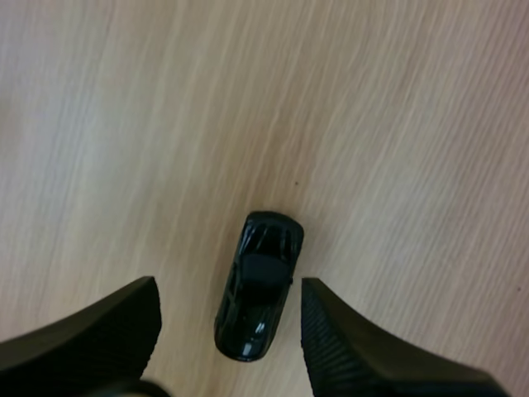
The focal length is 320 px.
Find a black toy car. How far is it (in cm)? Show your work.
Position in the image: (258, 284)
Edges: (236, 360), (279, 213)
Size in pixels = sqrt((279 - 236)^2 + (360 - 213)^2) = 153 px
True size ≈ 6.8 cm
Depth = focal length * true size / size in pixels = 320 * 6.8 / 153 = 14.2 cm
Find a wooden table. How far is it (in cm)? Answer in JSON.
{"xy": [396, 123], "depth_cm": 14.4}
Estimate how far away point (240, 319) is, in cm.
13.7
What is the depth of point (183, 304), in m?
0.160
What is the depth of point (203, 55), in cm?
14.0
